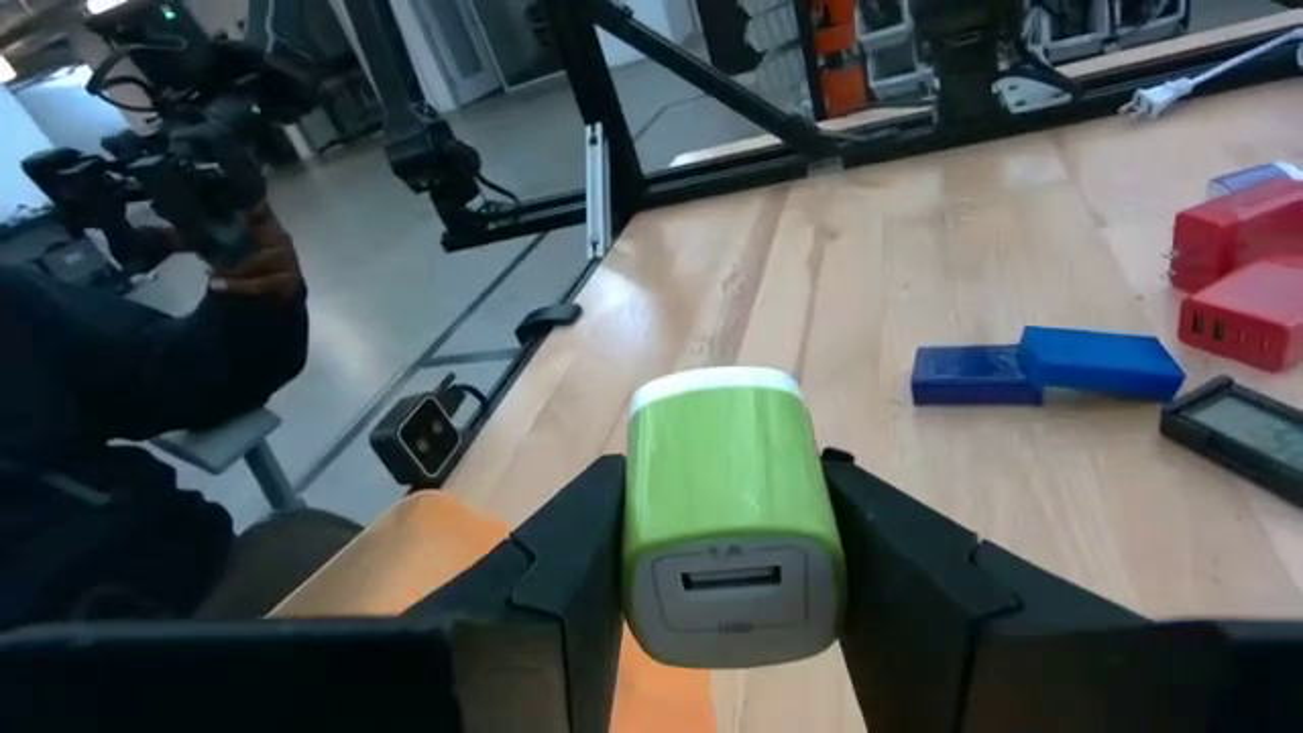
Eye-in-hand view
how long the small green USB charger block at 735,567 is in mm? 42 mm
Can you estimate how wide the small green USB charger block at 735,567 actually is in mm? 26 mm
Which one is deeper in the image, the small green USB charger block at 735,567 or the red block at 1242,316? the red block
